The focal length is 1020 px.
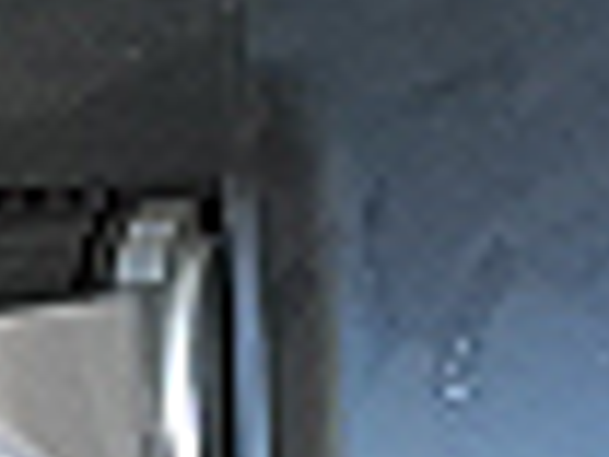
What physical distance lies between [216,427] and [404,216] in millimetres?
111

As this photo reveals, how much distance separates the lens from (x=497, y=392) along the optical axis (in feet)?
1.285

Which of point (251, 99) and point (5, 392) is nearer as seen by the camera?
point (5, 392)

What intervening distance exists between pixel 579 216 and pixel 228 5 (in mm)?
170

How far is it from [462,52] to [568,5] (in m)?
0.041

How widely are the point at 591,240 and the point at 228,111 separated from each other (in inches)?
5.82

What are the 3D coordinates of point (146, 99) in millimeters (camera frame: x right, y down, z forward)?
(-70, -57, 448)

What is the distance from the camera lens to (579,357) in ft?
1.278

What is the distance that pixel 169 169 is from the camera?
0.442m

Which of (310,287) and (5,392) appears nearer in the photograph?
(5,392)

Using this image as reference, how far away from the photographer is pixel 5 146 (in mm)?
454

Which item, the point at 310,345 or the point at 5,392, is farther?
the point at 310,345

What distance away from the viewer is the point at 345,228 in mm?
403

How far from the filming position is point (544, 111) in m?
0.399

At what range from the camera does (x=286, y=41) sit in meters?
0.415

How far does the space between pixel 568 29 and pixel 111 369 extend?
0.220 metres

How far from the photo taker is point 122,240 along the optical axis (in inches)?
13.37

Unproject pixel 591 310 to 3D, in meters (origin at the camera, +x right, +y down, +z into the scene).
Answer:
(0.099, 0.028, 0.391)

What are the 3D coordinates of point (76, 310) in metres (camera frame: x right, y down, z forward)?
(-0.062, 0.022, 0.273)

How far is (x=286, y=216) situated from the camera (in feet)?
1.327

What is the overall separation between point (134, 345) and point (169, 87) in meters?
0.173
